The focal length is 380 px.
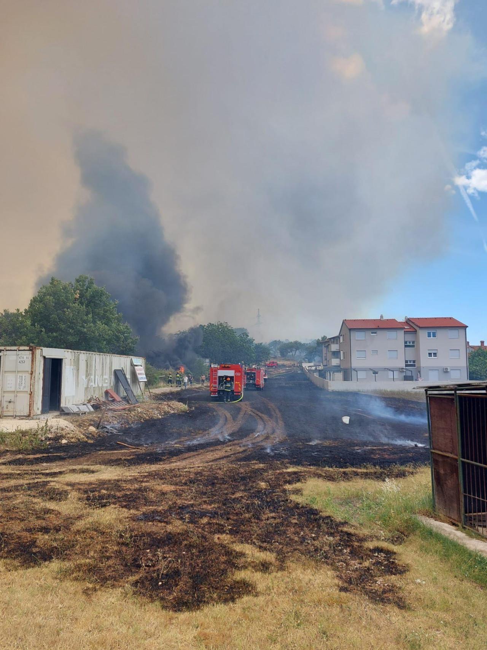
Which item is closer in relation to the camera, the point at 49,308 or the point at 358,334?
the point at 49,308

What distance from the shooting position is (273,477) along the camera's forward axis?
11258 millimetres

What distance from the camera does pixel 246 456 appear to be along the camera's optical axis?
1422cm

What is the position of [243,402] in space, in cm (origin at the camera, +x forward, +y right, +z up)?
(3262, -2, -663)

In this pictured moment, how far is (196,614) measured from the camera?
4.86 metres

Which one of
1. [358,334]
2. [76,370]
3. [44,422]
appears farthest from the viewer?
[358,334]

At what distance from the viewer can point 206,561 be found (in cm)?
622

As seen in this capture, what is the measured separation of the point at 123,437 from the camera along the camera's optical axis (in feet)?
59.0

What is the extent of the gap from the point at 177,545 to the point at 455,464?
18.4 feet

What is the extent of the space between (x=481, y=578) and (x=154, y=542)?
5257 mm

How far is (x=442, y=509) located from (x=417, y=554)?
177 centimetres

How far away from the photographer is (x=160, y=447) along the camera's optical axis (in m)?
16.0

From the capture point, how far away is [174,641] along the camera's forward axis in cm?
436

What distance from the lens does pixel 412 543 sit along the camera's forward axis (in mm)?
7059

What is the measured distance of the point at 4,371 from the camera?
18.8 meters

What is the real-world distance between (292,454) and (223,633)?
10.5 m

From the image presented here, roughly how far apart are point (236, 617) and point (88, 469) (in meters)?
8.59

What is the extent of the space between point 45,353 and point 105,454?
7.71m

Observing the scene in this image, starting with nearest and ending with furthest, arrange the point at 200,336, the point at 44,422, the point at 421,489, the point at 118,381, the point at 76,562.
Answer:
1. the point at 76,562
2. the point at 421,489
3. the point at 44,422
4. the point at 118,381
5. the point at 200,336

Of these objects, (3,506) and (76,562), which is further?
(3,506)

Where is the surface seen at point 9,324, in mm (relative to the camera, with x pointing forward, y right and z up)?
(37938, -23174, 94)

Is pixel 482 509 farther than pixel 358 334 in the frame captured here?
No

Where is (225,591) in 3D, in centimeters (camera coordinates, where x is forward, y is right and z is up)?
(541, -26, -376)
